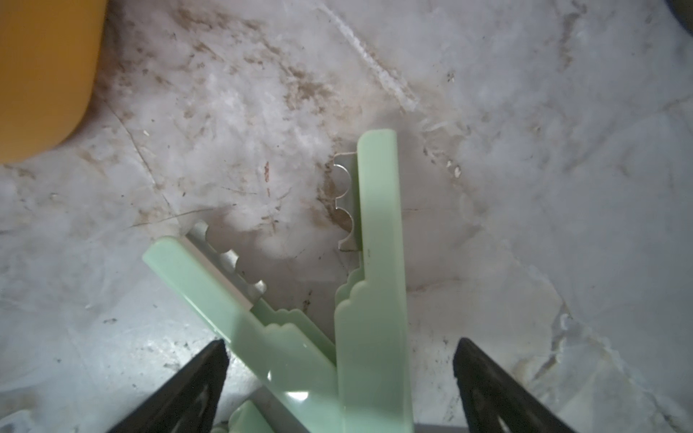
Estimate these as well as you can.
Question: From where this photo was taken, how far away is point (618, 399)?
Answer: 13.1 centimeters.

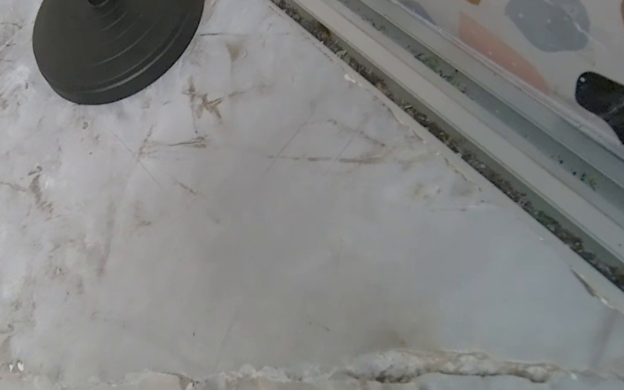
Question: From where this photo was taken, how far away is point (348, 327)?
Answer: 21.3 centimeters.

